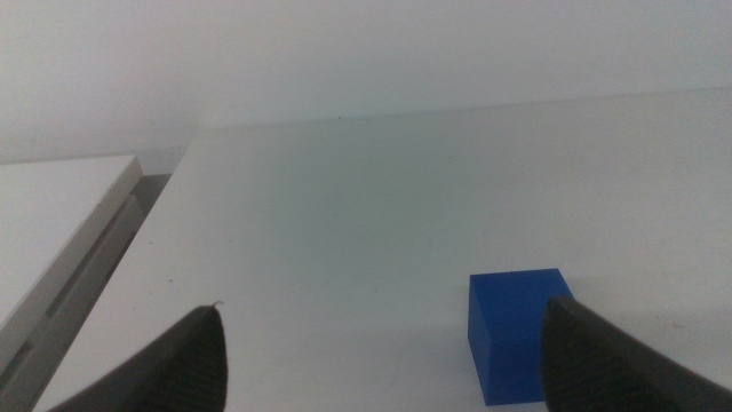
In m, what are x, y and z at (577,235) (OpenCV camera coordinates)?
(0.159, 0.021, 0.402)

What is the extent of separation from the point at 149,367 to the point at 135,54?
58.0 cm

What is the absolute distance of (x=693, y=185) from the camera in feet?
1.455

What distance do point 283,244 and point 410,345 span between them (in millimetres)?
151

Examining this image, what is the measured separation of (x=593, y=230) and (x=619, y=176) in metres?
0.090

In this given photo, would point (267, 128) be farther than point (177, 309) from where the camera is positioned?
Yes

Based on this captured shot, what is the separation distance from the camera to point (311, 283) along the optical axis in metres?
0.381

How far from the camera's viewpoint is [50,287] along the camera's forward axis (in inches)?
16.83

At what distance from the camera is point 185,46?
22.81 inches

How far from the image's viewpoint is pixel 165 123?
0.628 m

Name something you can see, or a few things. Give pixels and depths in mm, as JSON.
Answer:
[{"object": "white ledge", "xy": [57, 230], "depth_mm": 473}, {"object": "blue cube", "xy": [515, 333], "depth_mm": 257}]

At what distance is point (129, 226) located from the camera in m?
0.561

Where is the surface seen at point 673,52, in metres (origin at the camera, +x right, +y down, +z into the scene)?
(0.342, -0.178, 0.591)

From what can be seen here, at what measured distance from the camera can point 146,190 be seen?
24.25 inches

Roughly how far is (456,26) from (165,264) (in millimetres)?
389

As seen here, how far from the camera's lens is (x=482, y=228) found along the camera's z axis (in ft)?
1.378

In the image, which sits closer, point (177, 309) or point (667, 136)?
point (177, 309)

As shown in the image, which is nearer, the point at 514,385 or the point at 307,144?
the point at 514,385
